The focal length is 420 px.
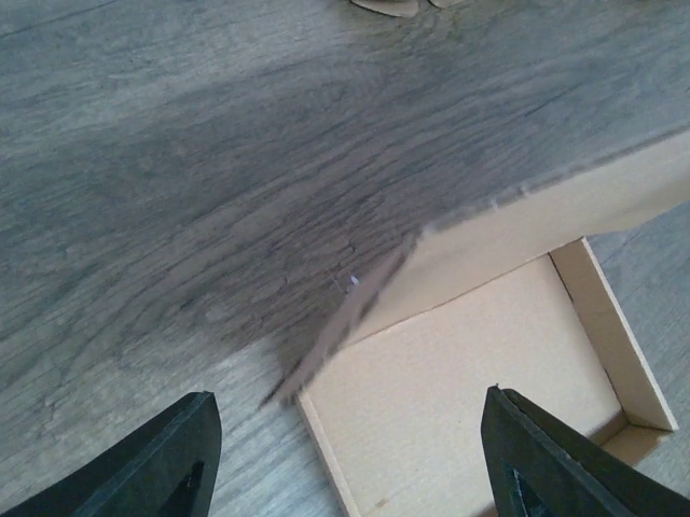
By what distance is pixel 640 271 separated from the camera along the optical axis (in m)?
0.317

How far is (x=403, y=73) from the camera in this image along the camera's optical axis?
0.960 ft

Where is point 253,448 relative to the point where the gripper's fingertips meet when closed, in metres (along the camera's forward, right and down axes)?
(0.118, -0.049, 0.060)

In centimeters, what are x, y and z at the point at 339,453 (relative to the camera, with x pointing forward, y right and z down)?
(22.5, -0.6, 10.3)

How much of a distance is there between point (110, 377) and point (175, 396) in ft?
0.104

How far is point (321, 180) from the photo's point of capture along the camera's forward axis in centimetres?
25.7

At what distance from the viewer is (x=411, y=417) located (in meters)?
0.241

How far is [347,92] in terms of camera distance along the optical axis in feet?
0.906

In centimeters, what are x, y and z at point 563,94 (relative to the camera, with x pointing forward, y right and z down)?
(33.4, 17.1, -13.4)

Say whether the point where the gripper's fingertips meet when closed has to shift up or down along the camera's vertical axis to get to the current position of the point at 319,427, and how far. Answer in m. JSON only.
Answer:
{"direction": "down", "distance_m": 0.044}

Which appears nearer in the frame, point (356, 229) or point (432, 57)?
point (356, 229)

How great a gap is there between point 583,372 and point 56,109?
354 mm

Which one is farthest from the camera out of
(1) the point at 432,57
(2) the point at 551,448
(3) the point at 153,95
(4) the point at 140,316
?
(1) the point at 432,57

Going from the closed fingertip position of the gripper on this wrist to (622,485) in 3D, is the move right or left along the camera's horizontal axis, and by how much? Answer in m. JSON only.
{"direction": "right", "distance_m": 0.036}

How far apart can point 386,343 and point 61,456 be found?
0.167 metres

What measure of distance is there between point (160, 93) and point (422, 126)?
0.541 feet

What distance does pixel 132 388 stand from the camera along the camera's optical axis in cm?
20.4

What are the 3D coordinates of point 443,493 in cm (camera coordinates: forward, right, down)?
(23.6, 5.3, 13.1)

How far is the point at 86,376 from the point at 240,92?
177 millimetres

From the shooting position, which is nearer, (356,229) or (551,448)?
(551,448)

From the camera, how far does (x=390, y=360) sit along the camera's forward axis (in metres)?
0.244

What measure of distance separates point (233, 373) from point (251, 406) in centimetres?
2.0

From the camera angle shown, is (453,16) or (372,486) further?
(453,16)

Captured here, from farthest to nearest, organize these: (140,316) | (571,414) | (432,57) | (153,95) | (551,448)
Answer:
(432,57) → (571,414) → (153,95) → (140,316) → (551,448)

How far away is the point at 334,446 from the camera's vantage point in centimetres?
22.5

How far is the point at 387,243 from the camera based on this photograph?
0.261 m

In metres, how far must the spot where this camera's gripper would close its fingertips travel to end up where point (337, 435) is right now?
0.144
